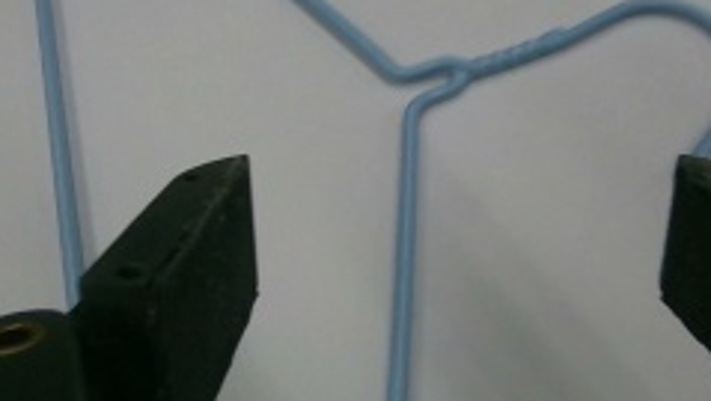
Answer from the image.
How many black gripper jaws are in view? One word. Two
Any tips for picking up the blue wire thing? Close gently on a straight section of the wire so it doesn't bend or slip.
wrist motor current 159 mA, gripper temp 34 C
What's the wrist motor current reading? 159 mA
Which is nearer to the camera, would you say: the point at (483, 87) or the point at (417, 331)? the point at (417, 331)
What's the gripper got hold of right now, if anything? Nothing between the jaws
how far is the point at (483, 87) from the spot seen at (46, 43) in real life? ~13.6 cm
